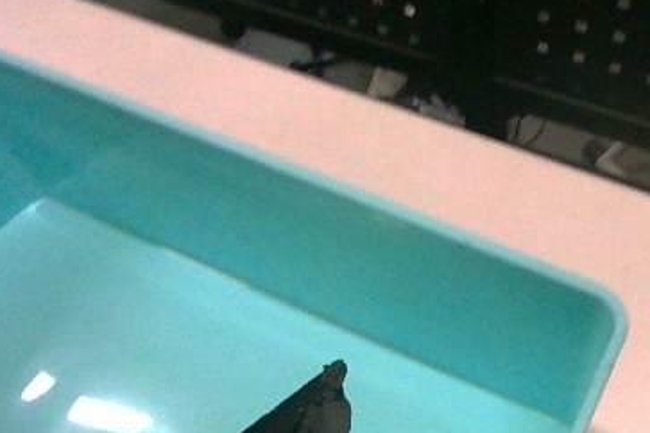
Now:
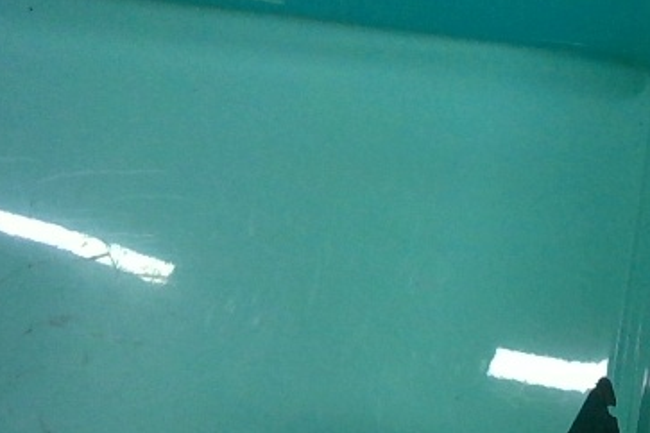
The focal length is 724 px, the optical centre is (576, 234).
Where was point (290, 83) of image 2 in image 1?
[382, 380]
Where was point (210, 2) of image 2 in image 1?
[343, 321]
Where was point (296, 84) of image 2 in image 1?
[384, 381]
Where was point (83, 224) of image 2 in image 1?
out of view
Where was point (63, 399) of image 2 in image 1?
out of view
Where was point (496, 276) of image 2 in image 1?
out of view
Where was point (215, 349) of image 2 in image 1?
out of view
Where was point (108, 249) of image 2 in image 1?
out of view
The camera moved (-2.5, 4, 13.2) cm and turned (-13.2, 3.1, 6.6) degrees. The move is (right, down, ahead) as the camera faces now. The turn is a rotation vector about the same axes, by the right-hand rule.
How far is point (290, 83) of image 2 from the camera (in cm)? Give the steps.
In image 1: (382, 380)
Lens distortion: small
With the camera's turn undone = (382, 380) rotated by (13.2, -3.1, -6.6) degrees = (353, 236)
Disparity in y = 236 - 83 = 153 px
Pixels from centre = 236 - 234 = 2 px
Depth = (focal length × move down - pixels from centre × move ahead) / disparity = (724 × 4 - 2 × 13.2) / 153 = (2896 - 26.4) / 153 = 2869.6 / 153 = 18.8 cm
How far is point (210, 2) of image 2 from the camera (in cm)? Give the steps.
In image 1: (343, 321)
Lens distortion: small
With the camera's turn undone = (343, 321) rotated by (13.2, -3.1, -6.6) degrees = (302, 183)
Disparity in y = 183 - 2 = 181 px
Pixels from centre = 183 - 234 = -51 px
Depth = (focal length × move down - pixels from centre × move ahead) / disparity = (724 × 4 - (-51) × 13.2) / 181 = (2896 - (-673.2)) / 181 = 3569.2 / 181 = 19.7 cm
